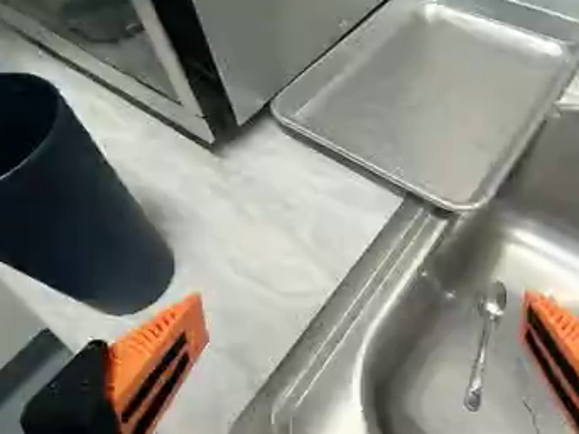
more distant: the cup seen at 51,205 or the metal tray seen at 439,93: The metal tray
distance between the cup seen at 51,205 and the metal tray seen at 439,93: 0.371 m
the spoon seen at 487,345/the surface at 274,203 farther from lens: The spoon seen at 487,345
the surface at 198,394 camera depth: 0.305 m
